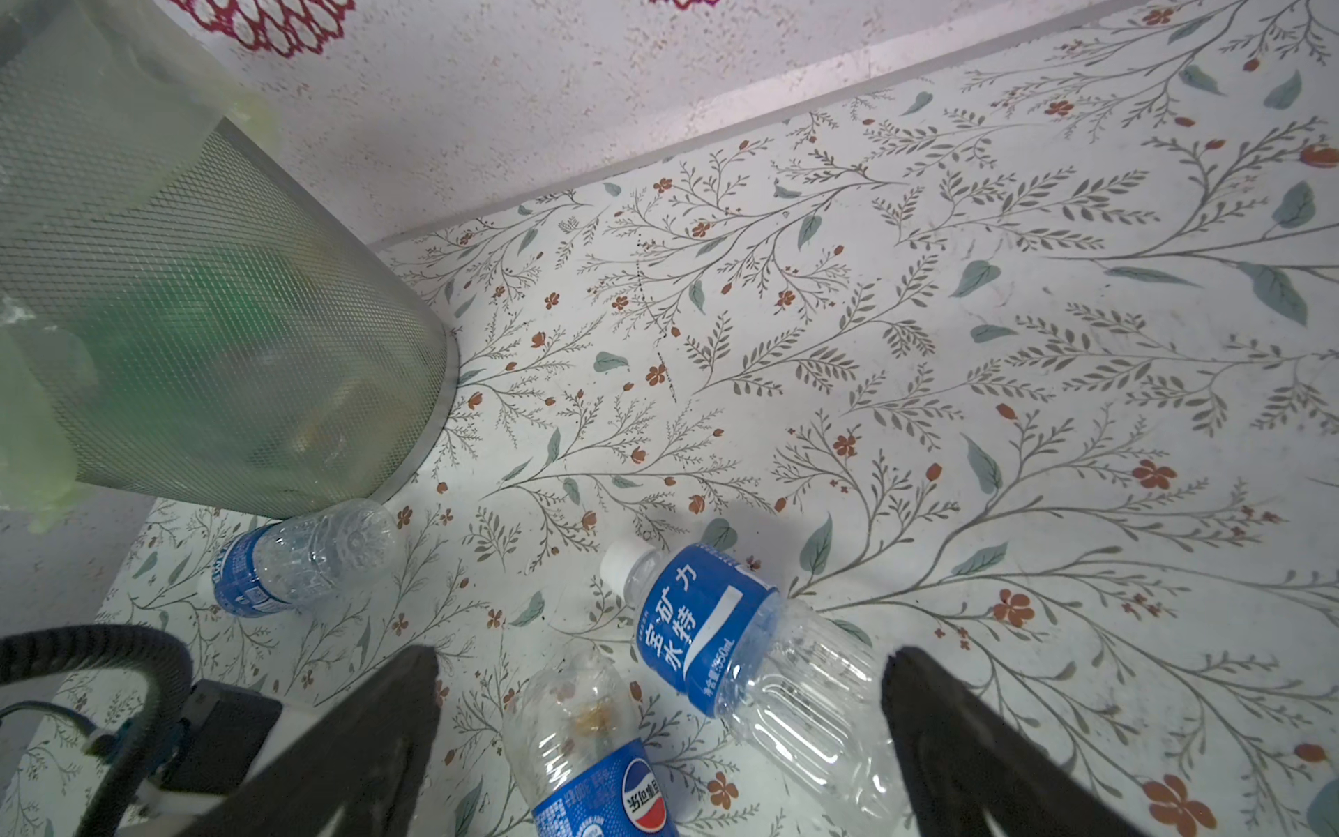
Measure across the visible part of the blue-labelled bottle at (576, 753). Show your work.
Real size: about 6.6 cm
Edge pixels: (513, 773), (638, 735)
Size in pixels = sqrt((638 - 513)^2 + (773 - 735)^2) = 131 px
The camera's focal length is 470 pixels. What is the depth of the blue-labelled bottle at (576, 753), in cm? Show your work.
Distance from the camera = focal length * real size / size in pixels = 470 * 6.6 / 131 = 23.7 cm
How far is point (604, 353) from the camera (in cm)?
38.6
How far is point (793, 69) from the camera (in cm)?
44.4
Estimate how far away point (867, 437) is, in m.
0.28
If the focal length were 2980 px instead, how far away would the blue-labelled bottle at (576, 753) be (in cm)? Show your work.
Distance from the camera = focal length * real size / size in pixels = 2980 * 6.6 / 131 = 150.1 cm
